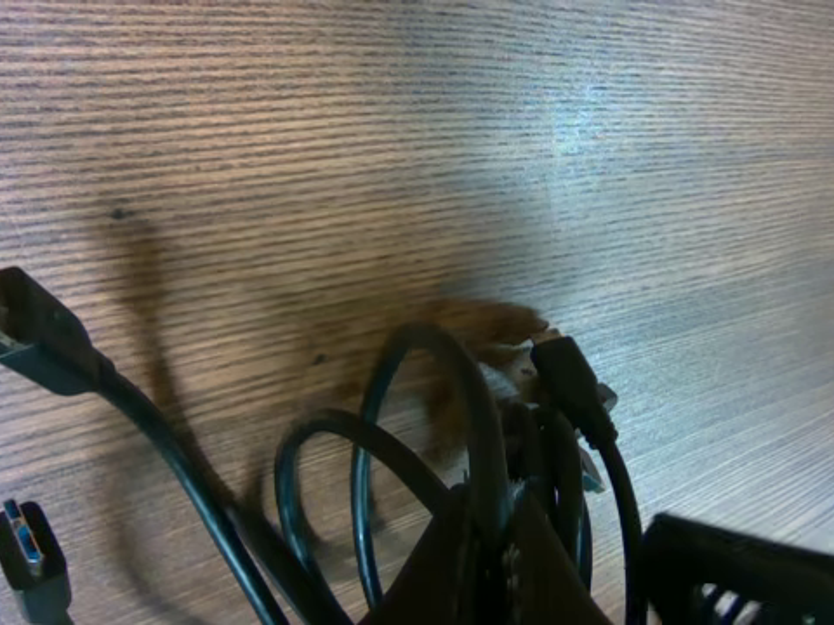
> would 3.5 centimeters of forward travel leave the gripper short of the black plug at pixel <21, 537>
no
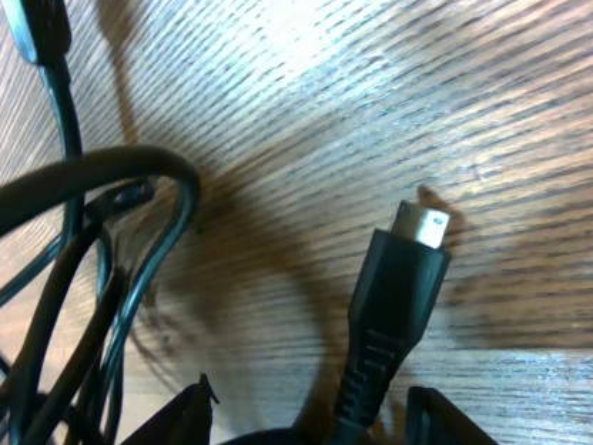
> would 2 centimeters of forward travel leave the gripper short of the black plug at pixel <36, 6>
yes
